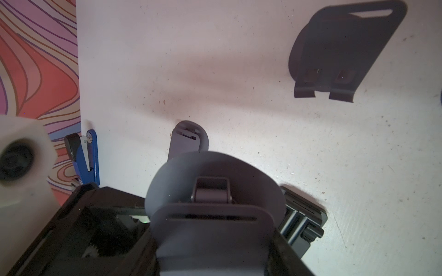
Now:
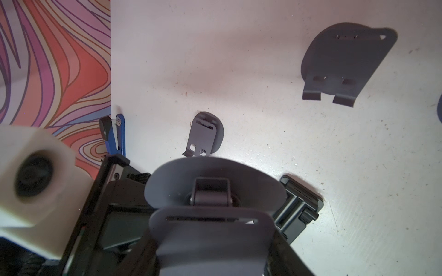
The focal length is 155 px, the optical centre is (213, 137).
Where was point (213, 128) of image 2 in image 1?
[196, 138]
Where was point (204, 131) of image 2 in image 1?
[187, 142]
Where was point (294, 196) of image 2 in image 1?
[294, 211]
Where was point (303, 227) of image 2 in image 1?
[307, 247]
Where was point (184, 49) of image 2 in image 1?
[160, 53]
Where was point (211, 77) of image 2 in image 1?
[191, 81]
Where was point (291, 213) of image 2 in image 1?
[292, 230]
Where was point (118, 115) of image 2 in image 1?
[89, 131]
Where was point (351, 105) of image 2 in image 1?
[350, 100]
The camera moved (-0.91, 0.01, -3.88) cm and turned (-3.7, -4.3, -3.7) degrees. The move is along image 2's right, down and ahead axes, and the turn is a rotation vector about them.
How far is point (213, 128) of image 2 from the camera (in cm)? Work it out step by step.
In image 1: (196, 138)
Lens distortion: small
Corrected for the turn = (196, 138) rotated by (3.7, 4.3, 3.7) degrees = (208, 127)
Shift in x = 208 - 213 = -5 px, too small to triangulate
Estimated depth: about 31.9 cm
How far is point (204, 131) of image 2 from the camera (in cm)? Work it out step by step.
In image 1: (187, 142)
Lens distortion: small
Corrected for the turn = (187, 142) rotated by (3.7, 4.3, 3.7) degrees = (199, 131)
Shift in x = 199 - 204 = -5 px, too small to triangulate
Estimated depth: about 32.4 cm
